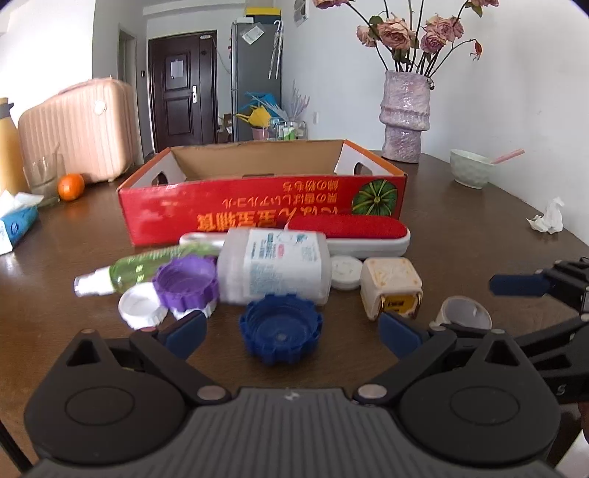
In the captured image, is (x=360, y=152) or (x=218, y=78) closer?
(x=360, y=152)

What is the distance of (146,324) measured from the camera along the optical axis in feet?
0.594

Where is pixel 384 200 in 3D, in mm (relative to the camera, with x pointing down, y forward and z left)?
(-52, 304, -106)

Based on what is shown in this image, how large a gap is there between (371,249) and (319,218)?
6.2 cm

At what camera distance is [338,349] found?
0.177m

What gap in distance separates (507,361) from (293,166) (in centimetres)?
46.7

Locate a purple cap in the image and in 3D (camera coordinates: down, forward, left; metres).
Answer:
(186, 281), at (0.028, 0.199, 0.082)

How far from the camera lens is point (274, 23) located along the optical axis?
2315 mm

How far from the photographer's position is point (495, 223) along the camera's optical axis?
361 millimetres

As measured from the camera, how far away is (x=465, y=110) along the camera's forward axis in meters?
0.610

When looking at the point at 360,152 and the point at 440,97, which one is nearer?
the point at 360,152

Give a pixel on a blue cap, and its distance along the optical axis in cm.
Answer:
[282, 327], 17.6 cm

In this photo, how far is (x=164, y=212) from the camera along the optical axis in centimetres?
26.4

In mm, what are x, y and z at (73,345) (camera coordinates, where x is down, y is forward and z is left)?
(34, 67, 75)

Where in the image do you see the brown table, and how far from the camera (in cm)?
(460, 228), 33.8 cm

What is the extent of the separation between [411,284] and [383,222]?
105mm

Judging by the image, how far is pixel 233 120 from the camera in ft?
9.343

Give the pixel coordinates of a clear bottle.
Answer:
[272,267]

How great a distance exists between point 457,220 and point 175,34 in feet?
16.420

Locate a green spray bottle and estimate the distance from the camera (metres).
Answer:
(147, 268), 0.214 metres

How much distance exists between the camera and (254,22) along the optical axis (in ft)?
7.427

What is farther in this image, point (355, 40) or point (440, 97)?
point (355, 40)
